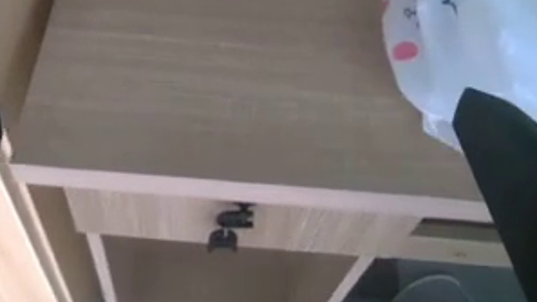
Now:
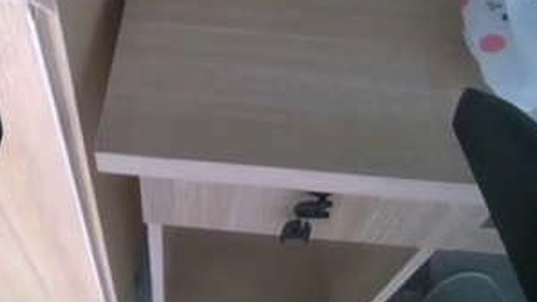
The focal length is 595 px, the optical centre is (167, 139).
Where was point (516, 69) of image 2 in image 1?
[425, 77]
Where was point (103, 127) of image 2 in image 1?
[21, 139]
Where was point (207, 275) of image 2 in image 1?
[169, 282]
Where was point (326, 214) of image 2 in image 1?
[249, 223]
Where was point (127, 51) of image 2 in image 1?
[49, 60]
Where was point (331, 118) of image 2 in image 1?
[250, 126]
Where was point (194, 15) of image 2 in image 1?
[119, 23]
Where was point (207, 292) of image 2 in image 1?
[168, 298]
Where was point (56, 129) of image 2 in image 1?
out of view
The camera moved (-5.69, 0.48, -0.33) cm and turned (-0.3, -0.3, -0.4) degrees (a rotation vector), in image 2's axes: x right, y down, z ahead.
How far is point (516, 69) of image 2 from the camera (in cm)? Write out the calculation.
Same point in image 1: (425, 77)
Lens distortion: small
With the camera's turn undone = (425, 77) rotated by (0.3, 0.3, 0.4) degrees = (429, 76)
Parallax in x = 429 - 516 = -87 px
Pixels from centre = 429 - 167 = 262 px
Depth = (focal length * move right - pixels from centre * move ahead) / parallax = (595 * (-5.69) - 262 * (-0.33)) / (-87) = (-3385.55 - (-86.46)) / (-87) = -3299.09 / (-87) = 37.9 cm
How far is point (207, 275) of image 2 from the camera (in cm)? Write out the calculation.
Same point in image 1: (169, 282)
Lens distortion: small
With the camera's turn undone = (169, 282) rotated by (0.3, 0.3, 0.4) degrees = (171, 279)
Parallax in x = 171 - 207 = -36 px
Pixels from centre = 171 - 167 = 4 px
Depth = (focal length * move right - pixels from centre * move ahead) / parallax = (595 * (-5.69) - 4 * (-0.33)) / (-36) = (-3385.55 - (-1.32)) / (-36) = -3384.23 / (-36) = 94.0 cm
